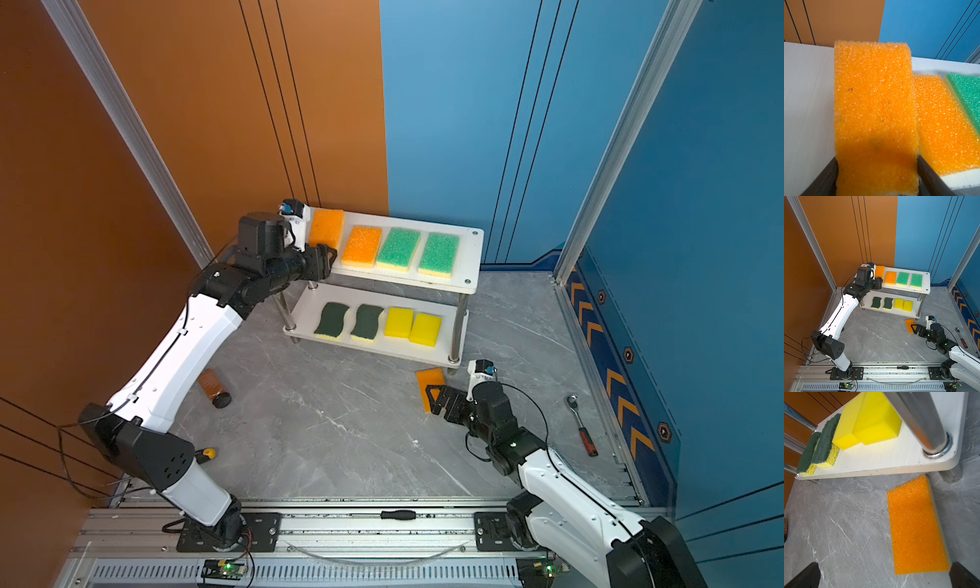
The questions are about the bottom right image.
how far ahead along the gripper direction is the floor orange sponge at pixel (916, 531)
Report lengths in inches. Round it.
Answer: 3 in
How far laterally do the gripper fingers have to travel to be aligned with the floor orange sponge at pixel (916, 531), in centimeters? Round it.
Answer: right by 4 cm
